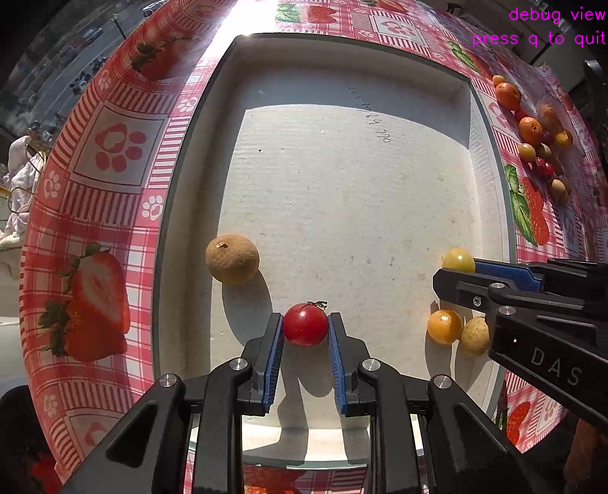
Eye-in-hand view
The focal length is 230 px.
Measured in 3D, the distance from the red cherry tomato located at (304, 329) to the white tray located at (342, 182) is 0.09 metres.
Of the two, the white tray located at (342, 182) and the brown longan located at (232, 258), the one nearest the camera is the brown longan.
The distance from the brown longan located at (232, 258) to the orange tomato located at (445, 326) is 0.12 metres.
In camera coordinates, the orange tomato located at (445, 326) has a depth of 0.11 metres.
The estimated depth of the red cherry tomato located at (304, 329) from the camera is 0.10 metres.
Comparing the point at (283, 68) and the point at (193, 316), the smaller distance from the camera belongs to the point at (193, 316).
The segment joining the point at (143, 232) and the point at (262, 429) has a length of 0.15 metres.
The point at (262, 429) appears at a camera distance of 0.11 metres.
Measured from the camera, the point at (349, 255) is 0.13 metres away.
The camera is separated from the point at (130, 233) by 0.13 metres.
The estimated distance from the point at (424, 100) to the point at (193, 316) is 0.24 metres.
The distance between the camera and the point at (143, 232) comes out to 0.13 metres.
